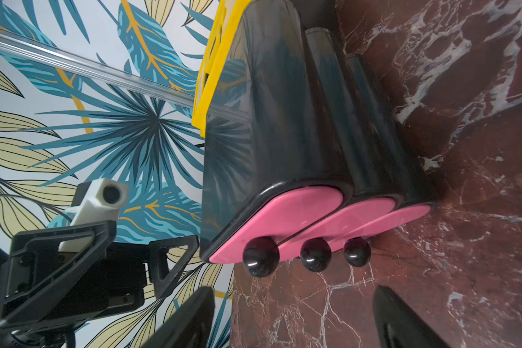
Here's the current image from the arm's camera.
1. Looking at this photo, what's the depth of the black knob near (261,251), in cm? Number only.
15.6
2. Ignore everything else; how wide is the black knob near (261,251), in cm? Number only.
2.8
